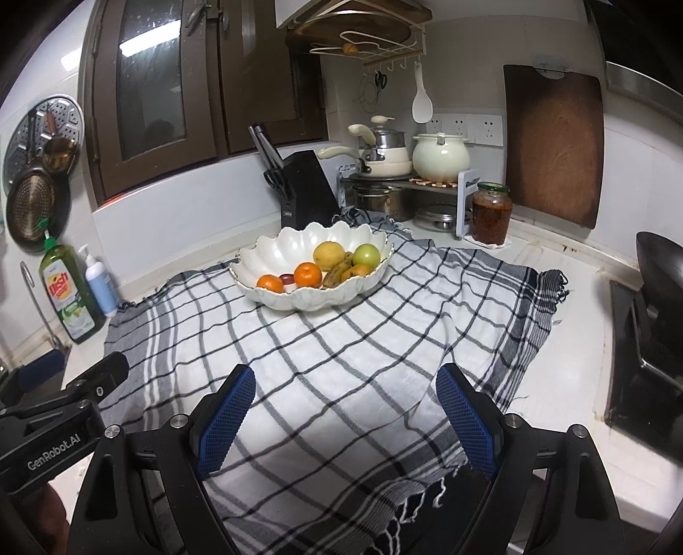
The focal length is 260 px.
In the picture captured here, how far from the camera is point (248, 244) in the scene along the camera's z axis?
703mm

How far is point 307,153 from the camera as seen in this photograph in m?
0.604

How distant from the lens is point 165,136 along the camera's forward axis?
469mm

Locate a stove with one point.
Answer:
(649,363)

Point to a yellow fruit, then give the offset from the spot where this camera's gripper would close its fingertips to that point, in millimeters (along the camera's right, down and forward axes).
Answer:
[329, 255], offset (-30, -106, 344)

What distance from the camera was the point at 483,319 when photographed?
0.349 m

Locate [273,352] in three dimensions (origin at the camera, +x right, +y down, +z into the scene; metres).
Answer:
(-0.096, 0.079, 0.337)

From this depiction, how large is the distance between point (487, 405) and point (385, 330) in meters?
0.281

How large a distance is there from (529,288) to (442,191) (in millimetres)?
306

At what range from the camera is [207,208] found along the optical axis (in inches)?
23.67

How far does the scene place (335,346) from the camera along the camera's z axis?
33.9 cm

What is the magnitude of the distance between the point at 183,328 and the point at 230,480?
299 mm

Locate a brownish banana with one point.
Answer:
(337, 275)

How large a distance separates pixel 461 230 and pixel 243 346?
531 millimetres

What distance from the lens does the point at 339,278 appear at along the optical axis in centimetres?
43.3

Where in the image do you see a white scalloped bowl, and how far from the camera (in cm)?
(273, 256), 53.0 cm

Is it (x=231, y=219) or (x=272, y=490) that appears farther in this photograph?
(x=231, y=219)

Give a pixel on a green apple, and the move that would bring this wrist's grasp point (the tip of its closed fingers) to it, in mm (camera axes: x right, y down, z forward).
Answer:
(366, 255), offset (35, -101, 308)

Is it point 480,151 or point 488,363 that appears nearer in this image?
point 488,363

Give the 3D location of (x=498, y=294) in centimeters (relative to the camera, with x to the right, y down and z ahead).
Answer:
(25.8, 0.1, 39.2)

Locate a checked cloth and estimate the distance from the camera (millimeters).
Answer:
(342, 363), 312 millimeters

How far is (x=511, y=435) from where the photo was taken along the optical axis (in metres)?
0.061

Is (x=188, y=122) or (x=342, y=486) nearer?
(x=342, y=486)
